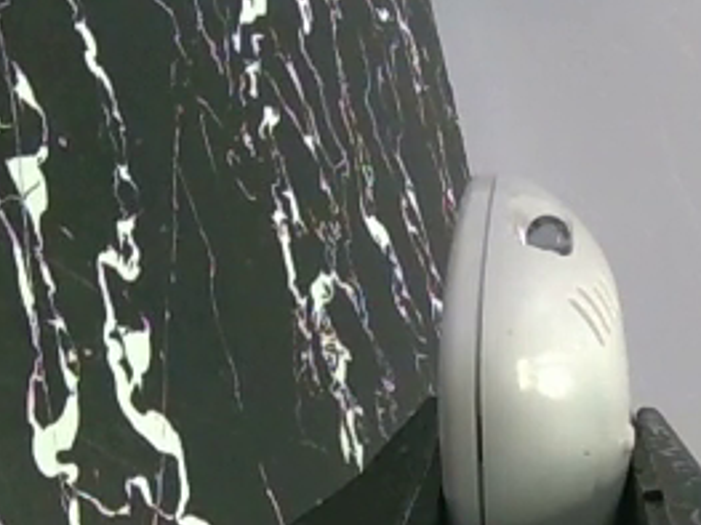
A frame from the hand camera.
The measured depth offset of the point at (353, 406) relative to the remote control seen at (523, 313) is 14.6 inches.
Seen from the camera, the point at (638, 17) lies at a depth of 28.4 inches.
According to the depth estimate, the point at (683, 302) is 28.3 inches from the camera.
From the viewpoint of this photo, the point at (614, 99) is 28.7 inches away.
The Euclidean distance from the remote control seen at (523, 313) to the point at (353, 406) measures 14.8 inches.
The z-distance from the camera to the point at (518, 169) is 30.0 inches.
